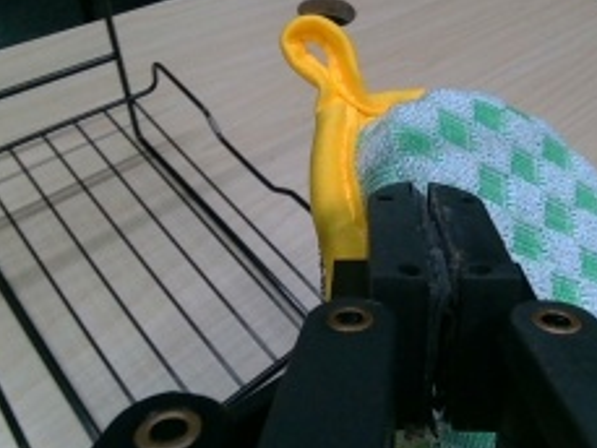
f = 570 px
Tell me how far into the scene the spot at pixel [379, 209] sits, measured from the camera. I need it in centimetres.
Answer:
About 10 centimeters.
Give me the depth of the spot at pixel [361, 324]. I need it in centimetres.
Answer:
About 7 centimeters.
How much distance separates the camera from the spot at pixel [69, 220] in centimetres?
Answer:
About 34 centimeters.
distance the spot at pixel [334, 168] and the spot at pixel [230, 82]
I need it in centimetres.
Answer:
About 31 centimeters.
Of the two, the spot at pixel [230, 82] and the spot at pixel [175, 253], which one is farther back?
Answer:
The spot at pixel [230, 82].
